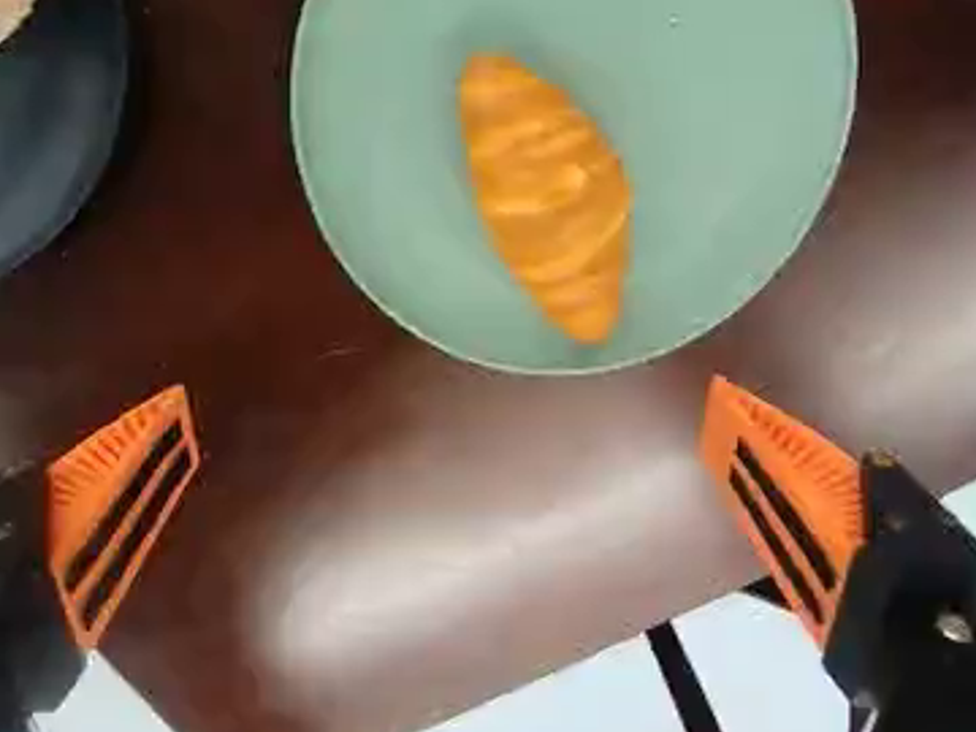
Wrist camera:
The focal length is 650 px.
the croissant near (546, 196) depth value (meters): 0.277
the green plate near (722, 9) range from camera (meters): 0.291
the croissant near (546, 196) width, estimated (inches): 2.6
